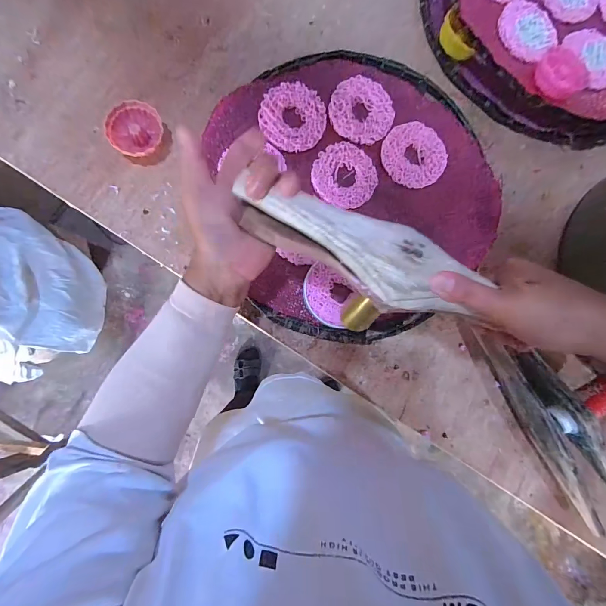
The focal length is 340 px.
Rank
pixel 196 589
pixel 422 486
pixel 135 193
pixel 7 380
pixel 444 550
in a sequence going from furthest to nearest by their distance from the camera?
pixel 7 380 > pixel 135 193 > pixel 422 486 > pixel 444 550 > pixel 196 589

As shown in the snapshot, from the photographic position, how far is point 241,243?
28.2 centimetres

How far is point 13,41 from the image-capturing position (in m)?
0.376

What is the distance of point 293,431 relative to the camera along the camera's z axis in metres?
0.316

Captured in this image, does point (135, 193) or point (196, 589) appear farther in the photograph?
point (135, 193)

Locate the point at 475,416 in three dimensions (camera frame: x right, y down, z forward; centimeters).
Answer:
(21.5, 14.3, 43.8)

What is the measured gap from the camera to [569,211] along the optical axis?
476mm

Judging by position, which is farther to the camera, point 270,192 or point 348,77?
point 348,77

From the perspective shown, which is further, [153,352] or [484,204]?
[484,204]

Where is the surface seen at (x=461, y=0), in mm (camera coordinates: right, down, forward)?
(188, -361, 416)

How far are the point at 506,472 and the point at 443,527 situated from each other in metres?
0.263

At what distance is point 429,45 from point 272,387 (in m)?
0.510

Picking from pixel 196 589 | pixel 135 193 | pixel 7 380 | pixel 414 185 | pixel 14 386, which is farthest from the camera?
pixel 14 386

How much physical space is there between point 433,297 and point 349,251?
7.1 cm

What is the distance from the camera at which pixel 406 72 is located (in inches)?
17.41

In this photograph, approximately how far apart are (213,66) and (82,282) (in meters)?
0.881

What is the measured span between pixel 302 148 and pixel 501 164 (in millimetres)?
270

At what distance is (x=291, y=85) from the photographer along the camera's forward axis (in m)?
0.411

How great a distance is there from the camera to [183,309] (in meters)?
0.281

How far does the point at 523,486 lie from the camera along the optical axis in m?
0.436

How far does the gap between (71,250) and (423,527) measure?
1165 millimetres

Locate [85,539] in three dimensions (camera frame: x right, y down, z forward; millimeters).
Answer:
(-135, 146, 205)

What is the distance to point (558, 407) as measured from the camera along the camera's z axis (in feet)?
1.317
